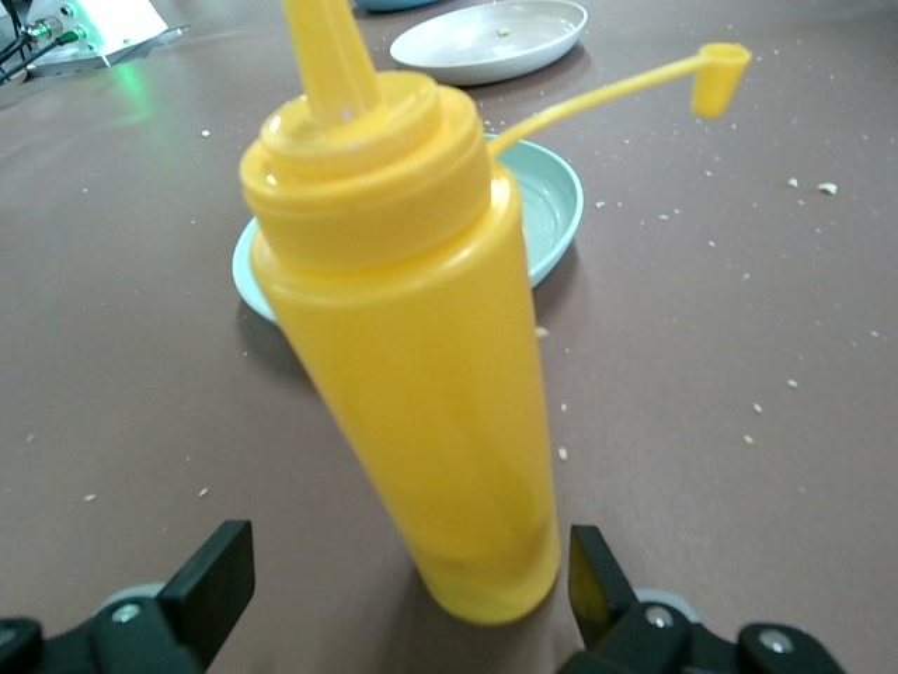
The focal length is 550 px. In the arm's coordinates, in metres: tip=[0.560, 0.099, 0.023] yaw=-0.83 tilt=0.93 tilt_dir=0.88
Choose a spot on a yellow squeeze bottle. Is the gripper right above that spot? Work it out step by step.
Yellow squeeze bottle: at (407, 381)
Spot straight below the gripper: (416, 537)
Offset right in the image ≈ 0.019 m
Offset up in the image ≈ -0.016 m (as if seen from straight overhead; perspective puts the point's pixel above the landing spot)
Image right, in the arm's axes = (cos(yaw), sin(yaw)) = (cos(-0.83), sin(-0.83)) = (0.675, -0.738)
Image up, in the arm's axes = (-sin(yaw), cos(yaw)) = (0.738, 0.675)
Move = offset right × image right + offset up × image up = 0.019 × (0.675, -0.738) + (-0.016) × (0.738, 0.675) = (0.001, -0.025) m
Target = tip + move = (0.560, 0.099) + (0.001, -0.025) = (0.561, 0.074) m
Length of the move = √(0.001² + (-0.025)²) = 0.025 m
Lined up (within 0.02 m)? 0.025 ≥ 0.02, so no
